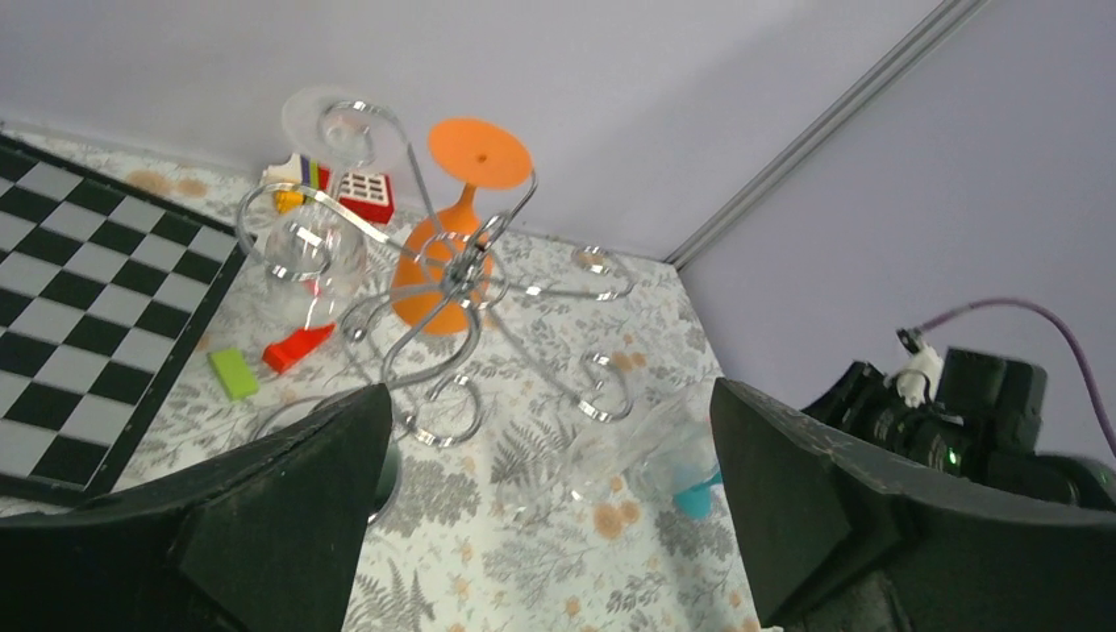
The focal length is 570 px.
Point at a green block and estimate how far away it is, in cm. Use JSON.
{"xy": [227, 361], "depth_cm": 54.1}
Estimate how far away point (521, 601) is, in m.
0.583
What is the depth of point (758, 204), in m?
1.024
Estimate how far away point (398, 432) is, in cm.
61.4
